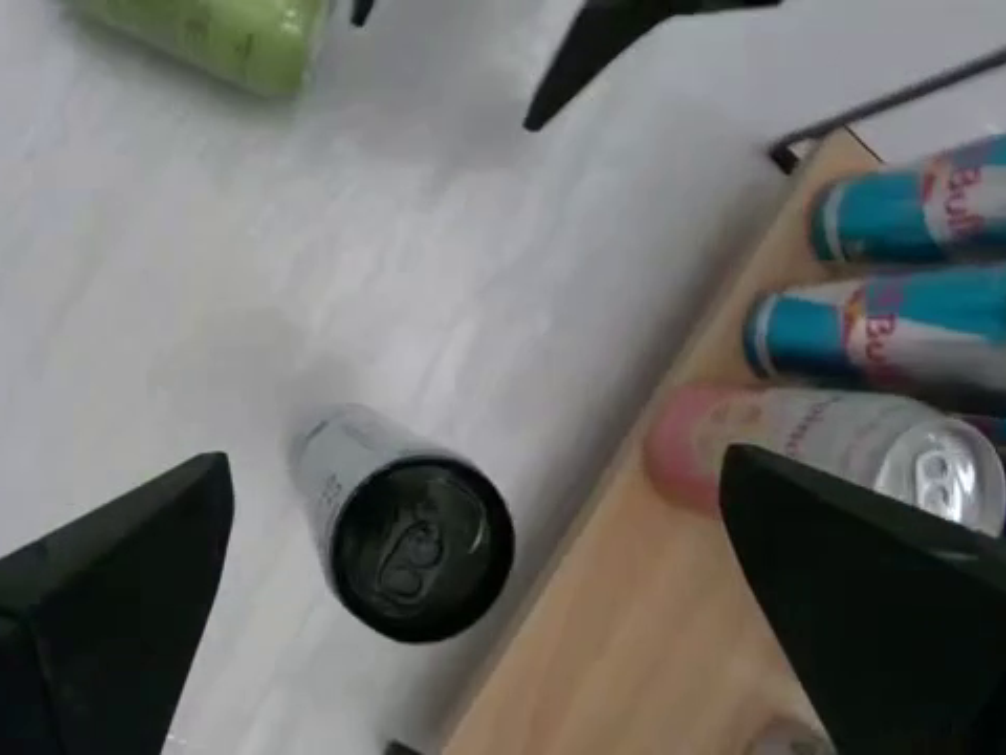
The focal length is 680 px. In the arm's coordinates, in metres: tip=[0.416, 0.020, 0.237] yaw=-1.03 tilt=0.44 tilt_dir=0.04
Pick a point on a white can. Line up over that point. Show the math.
White can: at (411, 521)
Spot straight below the gripper: (318, 426)
Error right in the image ≈ 0.010 m
Error up in the image ≈ -0.020 m
Image right, in the arm's axes = (cos(yaw), sin(yaw)) = (cos(-1.03), sin(-1.03)) = (0.515, -0.857)
Image up, in the arm's axes = (-sin(yaw), cos(yaw)) = (0.857, 0.515)
Move = error right × image right + error up × image up = 0.010 × (0.515, -0.857) + (-0.020) × (0.857, 0.515) = (-0.012, -0.019) m
Target = tip + move = (0.416, 0.020) + (-0.012, -0.019) = (0.404, 0.001) m
Distance to move = √((-0.012)² + (-0.019)²) = 0.022 m
Lined up before moving (within 0.02 m)? 0.022 ≥ 0.02, so no
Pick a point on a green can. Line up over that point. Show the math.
Green can: at (248, 40)
Spot straight below the gripper: (318, 426)
Error right in the image ≈ -0.036 m
Error up in the image ≈ 0.158 m
Image right, in the arm's axes = (cos(yaw), sin(yaw)) = (cos(-1.03), sin(-1.03)) = (0.515, -0.857)
Image up, in the arm's axes = (-sin(yaw), cos(yaw)) = (0.857, 0.515)
Move = error right × image right + error up × image up = -0.036 × (0.515, -0.857) + 0.158 × (0.857, 0.515) = (0.117, 0.112) m
Target = tip + move = (0.416, 0.020) + (0.117, 0.112) = (0.533, 0.132) m
Distance to move = √(0.117² + 0.112²) = 0.162 m
Lined up before moving (within 0.02 m)? 0.162 ≥ 0.02, so no
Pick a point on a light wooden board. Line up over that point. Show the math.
Light wooden board: at (640, 667)
Spot straight below the gripper: (318, 426)
Error right in the image ≈ 0.159 m
Error up in the image ≈ -0.124 m
Image right, in the arm's axes = (cos(yaw), sin(yaw)) = (cos(-1.03), sin(-1.03)) = (0.515, -0.857)
Image up, in the arm's axes = (-sin(yaw), cos(yaw)) = (0.857, 0.515)
Move = error right × image right + error up × image up = 0.159 × (0.515, -0.857) + (-0.124) × (0.857, 0.515) = (-0.024, -0.200) m
Target = tip + move = (0.416, 0.020) + (-0.024, -0.200) = (0.392, -0.180) m
Distance to move = √((-0.024)² + (-0.200)²) = 0.201 m
Lined up before moving (within 0.02 m)? 0.201 ≥ 0.02, so no
